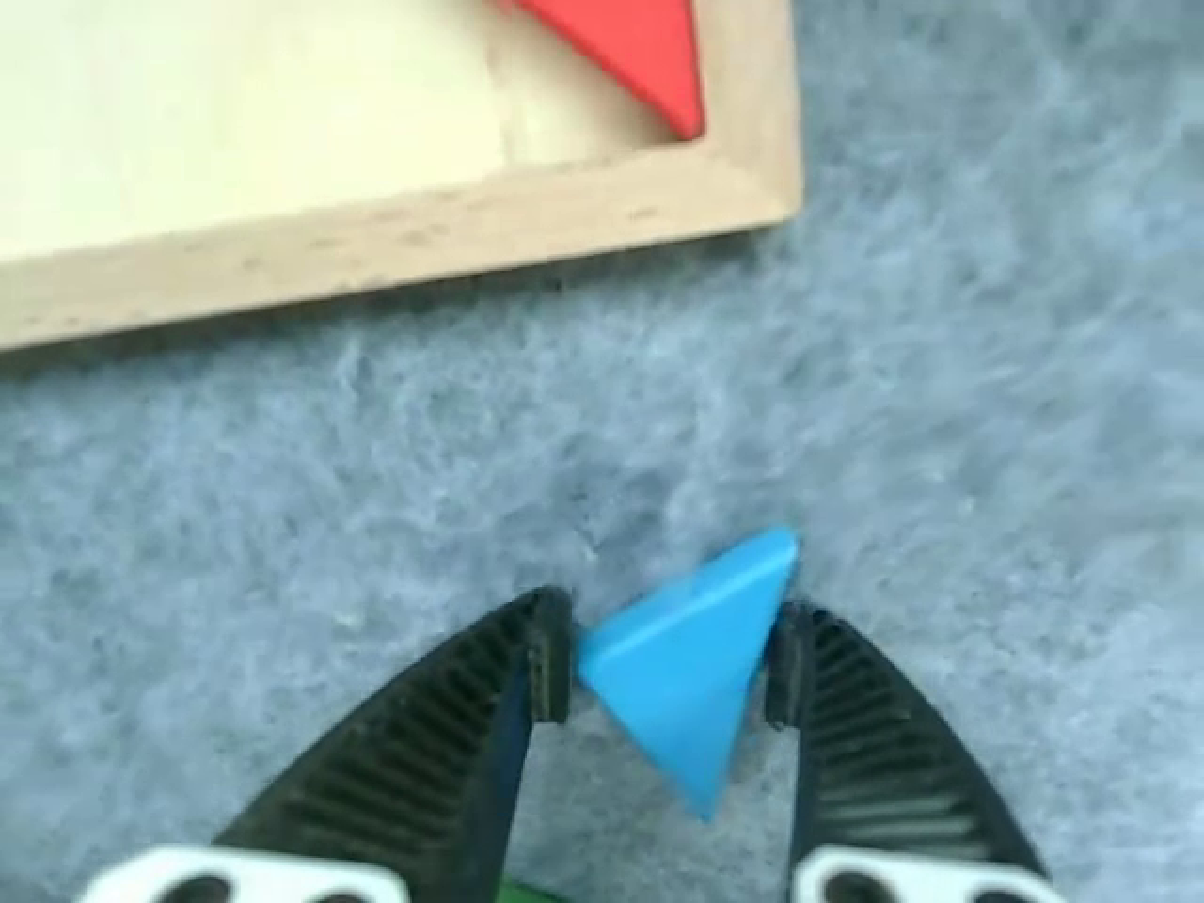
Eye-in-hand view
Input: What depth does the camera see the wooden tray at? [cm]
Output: 9.5 cm
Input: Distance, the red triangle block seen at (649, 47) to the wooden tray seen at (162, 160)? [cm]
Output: 5.6 cm
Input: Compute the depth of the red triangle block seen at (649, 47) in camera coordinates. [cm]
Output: 8.3 cm
